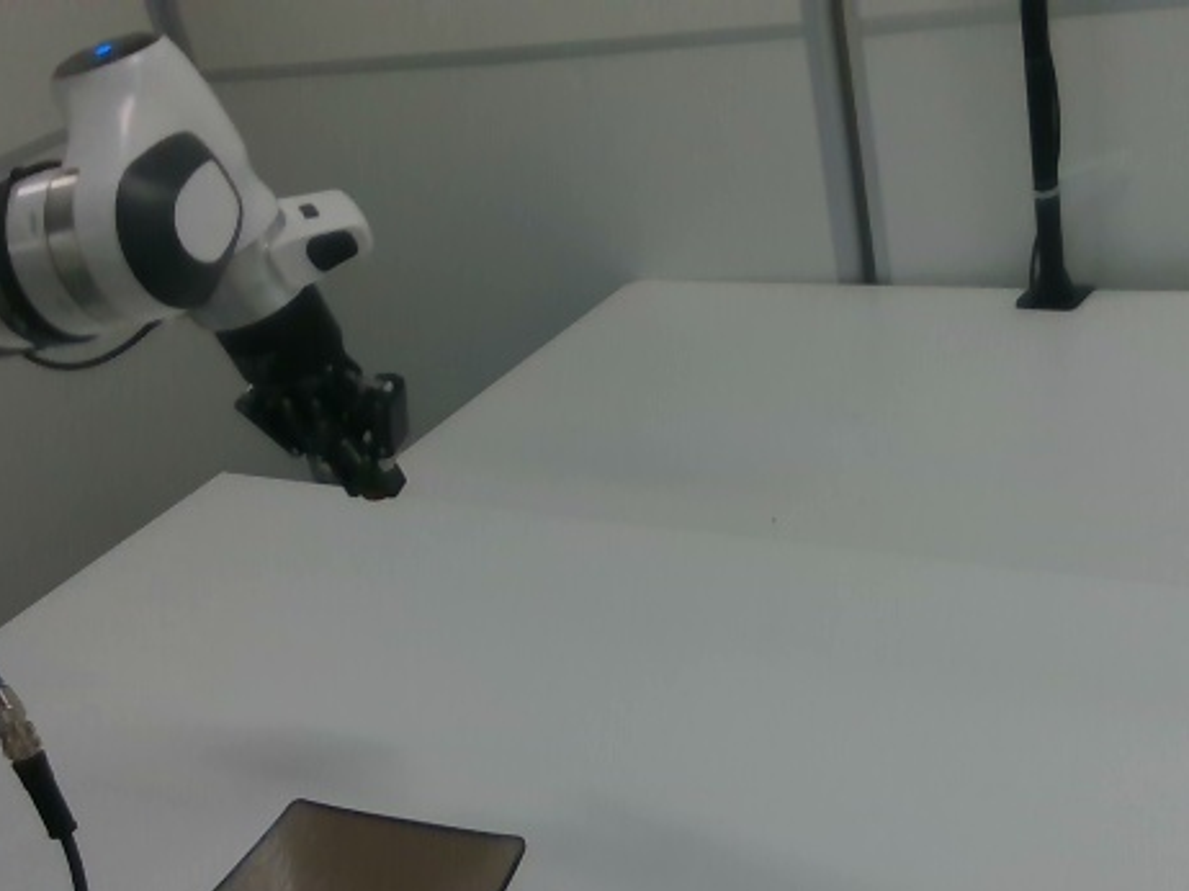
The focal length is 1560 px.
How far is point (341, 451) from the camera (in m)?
1.165
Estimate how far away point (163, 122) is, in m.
0.920
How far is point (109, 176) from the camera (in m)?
0.883
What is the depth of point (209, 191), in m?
0.919
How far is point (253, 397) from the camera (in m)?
1.134
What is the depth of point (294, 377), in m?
1.061
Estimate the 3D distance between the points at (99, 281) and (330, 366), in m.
0.204
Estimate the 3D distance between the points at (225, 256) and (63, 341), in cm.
11.3
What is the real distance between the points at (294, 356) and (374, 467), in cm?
11.7
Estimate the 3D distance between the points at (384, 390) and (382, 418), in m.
0.022
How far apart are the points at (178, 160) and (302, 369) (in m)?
0.183
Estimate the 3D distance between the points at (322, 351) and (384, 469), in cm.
11.3
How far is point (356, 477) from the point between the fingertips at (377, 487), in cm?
1.8
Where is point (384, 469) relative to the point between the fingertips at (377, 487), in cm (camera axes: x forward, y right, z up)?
-3.1, 1.3, 1.1
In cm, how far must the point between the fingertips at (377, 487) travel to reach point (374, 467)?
3.9
